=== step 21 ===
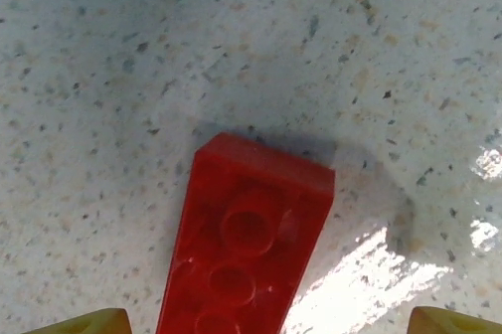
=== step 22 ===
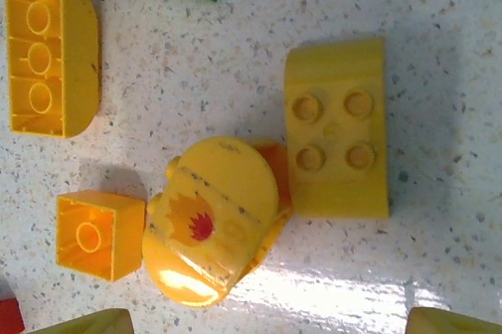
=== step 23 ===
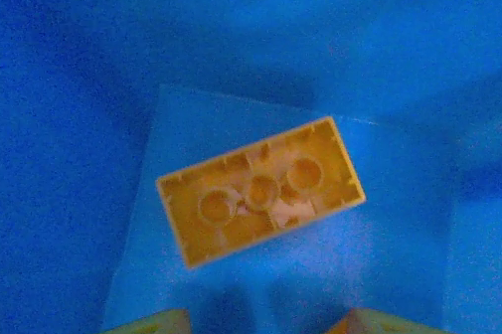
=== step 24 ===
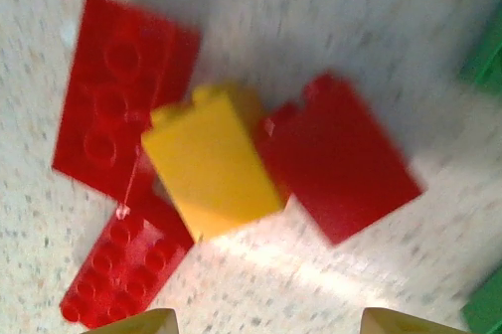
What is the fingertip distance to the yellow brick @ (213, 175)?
Around 0.047 meters, I'd say.

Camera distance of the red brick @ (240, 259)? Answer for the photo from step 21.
It's roughly 0.095 meters from the lens.

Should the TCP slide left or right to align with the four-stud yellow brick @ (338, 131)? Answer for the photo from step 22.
Right, as far as I can tell.

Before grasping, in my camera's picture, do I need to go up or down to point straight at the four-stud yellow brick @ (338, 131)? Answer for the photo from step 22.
Looks like up.

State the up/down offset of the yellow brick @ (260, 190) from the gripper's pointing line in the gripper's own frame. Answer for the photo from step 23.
Nudge it 0.010 meters up.

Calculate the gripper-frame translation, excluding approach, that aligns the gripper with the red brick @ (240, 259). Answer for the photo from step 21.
I'd say 0.007 meters left and 0.013 meters up.

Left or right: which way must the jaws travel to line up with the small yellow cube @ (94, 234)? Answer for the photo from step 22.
I'm going with left.

